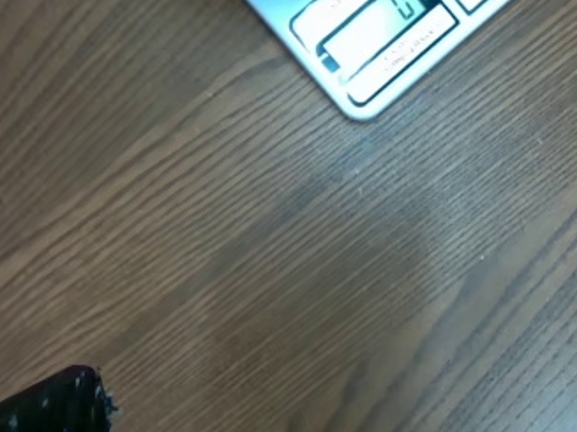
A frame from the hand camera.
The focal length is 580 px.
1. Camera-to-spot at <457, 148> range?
about 29.3 cm
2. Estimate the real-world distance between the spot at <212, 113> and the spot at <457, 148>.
about 13.1 cm
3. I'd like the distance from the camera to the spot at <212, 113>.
about 31.3 cm
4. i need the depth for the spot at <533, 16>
about 28.5 cm
